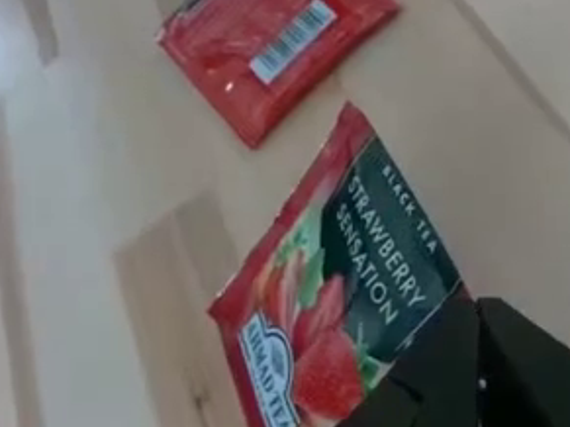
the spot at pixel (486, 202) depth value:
0.15 meters
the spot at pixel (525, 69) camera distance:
0.16 meters
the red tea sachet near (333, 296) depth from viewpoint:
0.14 meters
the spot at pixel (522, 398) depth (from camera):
0.07 meters
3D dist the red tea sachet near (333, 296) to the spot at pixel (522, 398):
0.08 meters
